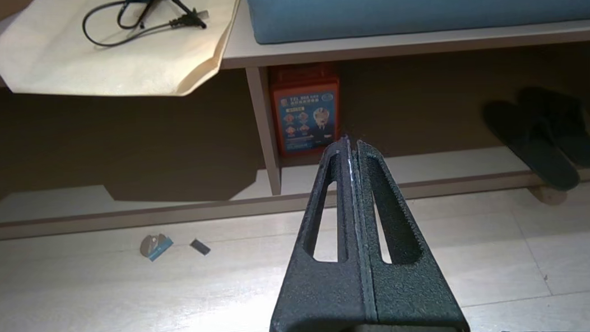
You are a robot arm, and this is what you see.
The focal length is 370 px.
Question: Tell me which of the point at x=29, y=39 and the point at x=320, y=132 is more distant from the lens.
Answer: That's the point at x=320, y=132.

Question: From the camera's point of view, is the point at x=334, y=35 or the point at x=446, y=219 farther away?
Answer: I'd go with the point at x=446, y=219.

Question: Depth of the point at x=261, y=226 from the viewer in inches?
Answer: The depth is 33 in.

Question: The point at x=65, y=284: less than 10 in from camera? Return a boolean.
Answer: False

Question: Tell me the distance from the camera to the point at x=472, y=165. I need it in inches.
Answer: It's about 31 in away.

Question: What is the true 3D distance from the point at x=65, y=284 to the point at x=29, y=39 in inches?
Answer: They're about 20 in apart.

